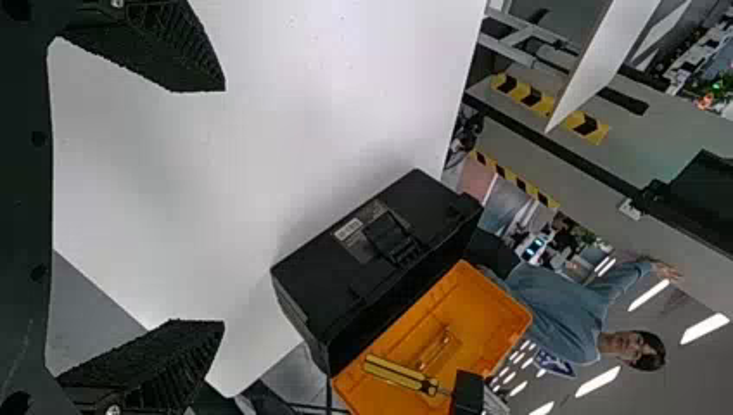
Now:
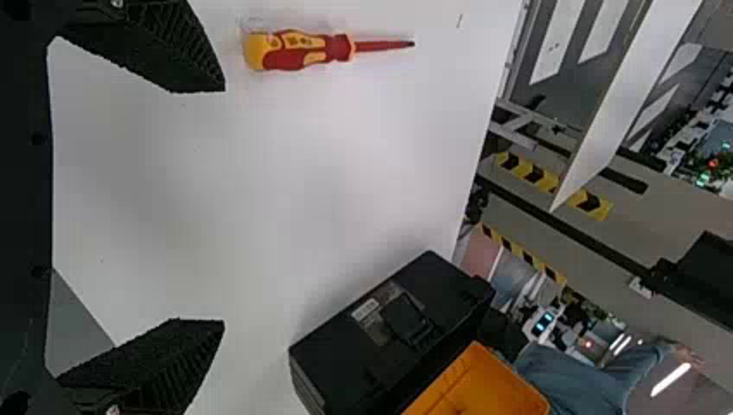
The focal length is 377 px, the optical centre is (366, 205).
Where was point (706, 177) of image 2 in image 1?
[708, 100]
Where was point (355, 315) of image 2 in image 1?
[337, 235]
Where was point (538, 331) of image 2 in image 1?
[528, 255]
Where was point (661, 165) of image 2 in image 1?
[664, 83]
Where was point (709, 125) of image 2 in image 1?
[719, 43]
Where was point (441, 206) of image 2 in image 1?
[427, 120]
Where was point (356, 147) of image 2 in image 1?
[325, 44]
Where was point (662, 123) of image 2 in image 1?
[671, 42]
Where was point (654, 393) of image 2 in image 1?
[632, 307]
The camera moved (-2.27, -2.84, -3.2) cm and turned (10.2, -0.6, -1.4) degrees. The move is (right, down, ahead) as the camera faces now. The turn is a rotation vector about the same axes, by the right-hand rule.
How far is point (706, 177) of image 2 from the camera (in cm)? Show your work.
In image 1: (708, 100)
Lens distortion: small
Without the rotation = (708, 100) rotated by (-10.2, 0.6, 1.4) degrees = (706, 177)
Shift in x = 706 - 706 = 0 px, too small to triangulate
Depth ≈ 838.3 cm
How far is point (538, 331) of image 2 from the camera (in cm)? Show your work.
In image 1: (528, 255)
Lens distortion: small
Without the rotation = (528, 255) rotated by (-10.2, 0.6, 1.4) degrees = (537, 330)
Shift in x = 537 - 538 = -1 px, too small to triangulate
Depth ≈ 691.7 cm
